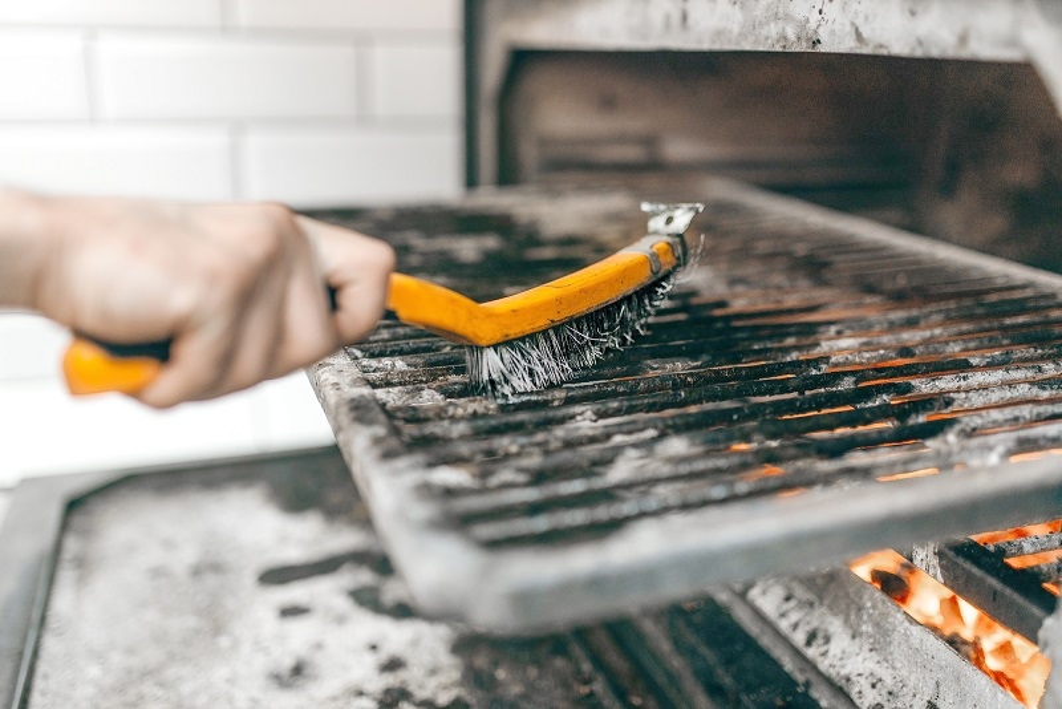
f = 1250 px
The estimated depth of the orange brush handle located at (424, 311) from the camera is 50.2 centimetres.
Seen from the camera, the point at (931, 517) lies at a depth of 44.2 centimetres.
As far as I can tell, the grill brush is 53.4 centimetres from the camera.
The point at (71, 239) is at a depth of 41.8 centimetres.
Looking through the camera, the point at (110, 299) is about 41.7 centimetres away.
The point at (538, 529) lies at roughly 43.9 centimetres from the camera.
In the real scene, the point at (71, 239) and the point at (110, 299) are separated by 2.4 centimetres, point to point.
